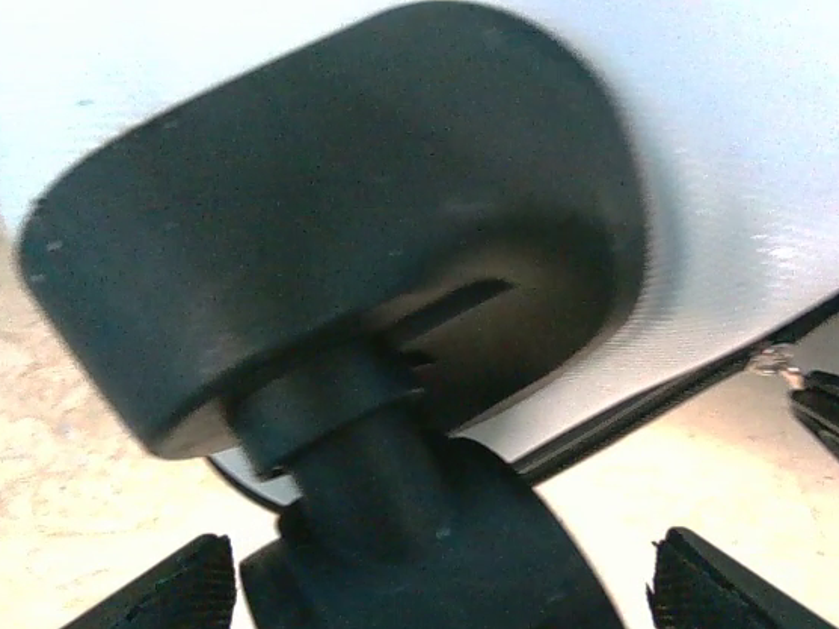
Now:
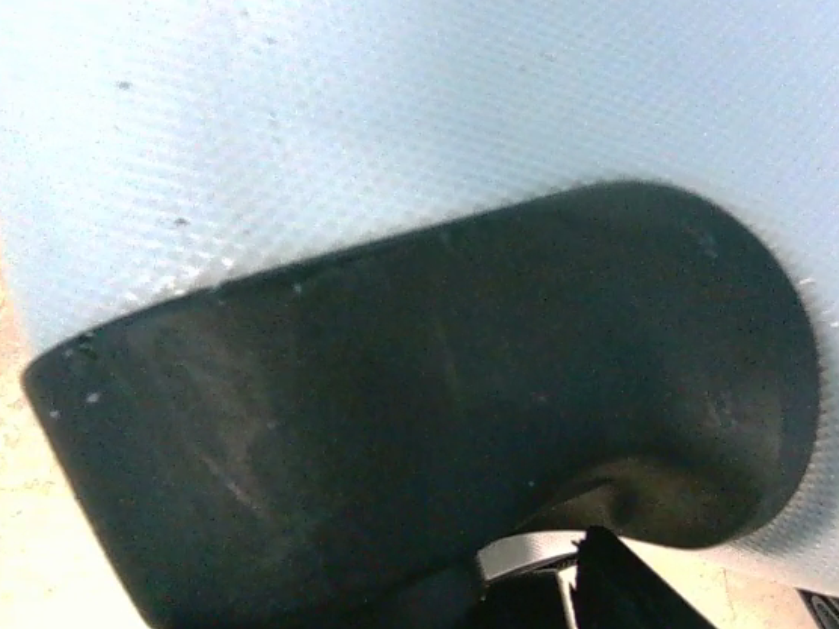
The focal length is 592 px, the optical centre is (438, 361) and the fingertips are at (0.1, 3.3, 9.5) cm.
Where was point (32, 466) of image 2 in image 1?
[139, 508]
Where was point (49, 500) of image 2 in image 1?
[157, 534]
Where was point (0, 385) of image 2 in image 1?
[99, 442]
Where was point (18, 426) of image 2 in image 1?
[120, 475]
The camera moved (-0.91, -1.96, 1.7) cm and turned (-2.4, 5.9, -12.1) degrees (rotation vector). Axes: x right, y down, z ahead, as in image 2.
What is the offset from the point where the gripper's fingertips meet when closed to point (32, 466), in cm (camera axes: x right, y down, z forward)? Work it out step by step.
In image 1: (139, 508)
Lens distortion: small
With the camera's turn undone = (139, 508) rotated by (2.4, -5.9, 12.1) degrees = (37, 415)
Shift in y = 415 − 466 = -51 px
Pixels from centre = 415 − 361 = 54 px
Depth = (focal length × move down − pixels from centre × move ahead) ÷ shift = (592 × (-1.96) − 54 × 1.7) ÷ (-51) = (-1160.32 − 91.8) ÷ (-51) = -1252.12 ÷ (-51) = 24.6 cm
Right of the camera ≈ -17.2 cm
Down from the camera ≈ 4.4 cm
From the fingertips = (right, down, depth) − fingertips = (-17.2, 4.4, 24.6) − (0.1, 3.3, 9.5) = (-17.3, 1.1, 15.1) cm
Between the fingers? no
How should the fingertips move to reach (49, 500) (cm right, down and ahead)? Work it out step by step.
In image 1: (157, 534)
Lens distortion: small
With the camera's turn undone = (157, 534) rotated by (2.4, -5.9, 12.1) degrees = (52, 445)
Shift in y = 445 − 500 = -55 px
Pixels from centre = 445 − 361 = 84 px
Depth = (focal length × move down − pixels from centre × move ahead) ÷ shift = (592 × (-1.96) − 84 × 1.7) ÷ (-55) = (-1160.32 − 142.8) ÷ (-55) = -1303.12 ÷ (-55) = 23.7 cm
Right of the camera ≈ -15.9 cm
Down from the camera ≈ 5.6 cm
From the fingertips = (right, down, depth) − fingertips = (-15.9, 5.6, 23.7) − (0.1, 3.3, 9.5) = (-16.0, 2.3, 14.2) cm
Between the fingers? no
